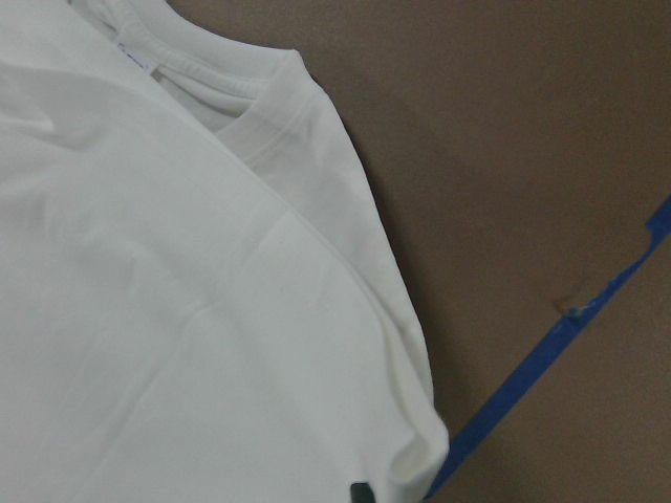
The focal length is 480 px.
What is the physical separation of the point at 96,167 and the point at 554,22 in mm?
243

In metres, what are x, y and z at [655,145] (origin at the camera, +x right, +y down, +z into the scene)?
(0.140, -0.046, 0.212)

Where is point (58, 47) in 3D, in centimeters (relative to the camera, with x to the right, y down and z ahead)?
(-15.8, -11.5, 27.4)

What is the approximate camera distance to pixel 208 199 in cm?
24.5

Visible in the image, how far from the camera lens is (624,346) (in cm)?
21.3

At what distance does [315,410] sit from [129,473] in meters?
0.124

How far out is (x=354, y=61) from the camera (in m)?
0.241

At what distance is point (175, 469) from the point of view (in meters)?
0.250

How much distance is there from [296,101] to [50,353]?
19.6 cm

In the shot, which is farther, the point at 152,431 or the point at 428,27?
the point at 152,431

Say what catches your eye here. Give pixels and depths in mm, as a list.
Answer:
- cloth (157,314): 255 mm

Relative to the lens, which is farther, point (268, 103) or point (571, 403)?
point (268, 103)

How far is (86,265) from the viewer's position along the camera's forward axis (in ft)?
0.878

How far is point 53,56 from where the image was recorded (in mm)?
273

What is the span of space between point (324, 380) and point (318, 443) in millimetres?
28

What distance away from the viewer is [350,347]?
19.6cm

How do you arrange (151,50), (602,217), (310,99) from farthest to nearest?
(151,50) > (310,99) > (602,217)

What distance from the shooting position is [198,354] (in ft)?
0.809
